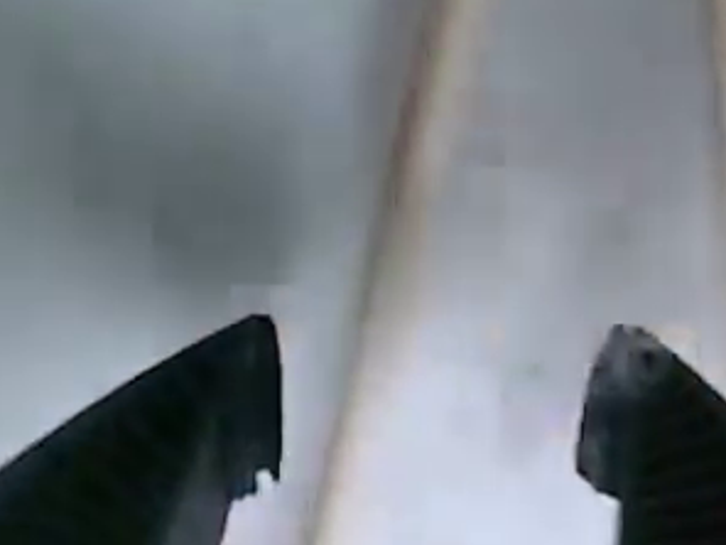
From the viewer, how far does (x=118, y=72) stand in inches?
5.01

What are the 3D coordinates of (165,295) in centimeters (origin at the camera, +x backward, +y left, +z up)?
(-13.7, 2.4, -0.3)

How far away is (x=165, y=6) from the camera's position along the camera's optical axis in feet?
0.410

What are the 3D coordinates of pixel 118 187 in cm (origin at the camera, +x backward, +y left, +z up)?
(-13.2, 2.9, 1.0)

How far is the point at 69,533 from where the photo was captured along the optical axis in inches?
3.81

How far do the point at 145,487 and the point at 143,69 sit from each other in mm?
50

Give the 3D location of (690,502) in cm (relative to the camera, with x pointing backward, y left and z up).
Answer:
(-10.1, -2.9, -2.0)

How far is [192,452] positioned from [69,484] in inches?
0.47

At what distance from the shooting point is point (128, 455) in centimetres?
10.7

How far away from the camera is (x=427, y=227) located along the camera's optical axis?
137 mm

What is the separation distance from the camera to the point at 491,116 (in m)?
0.133

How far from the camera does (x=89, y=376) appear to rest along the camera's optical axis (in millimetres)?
139

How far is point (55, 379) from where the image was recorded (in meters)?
0.139

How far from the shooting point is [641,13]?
0.427ft
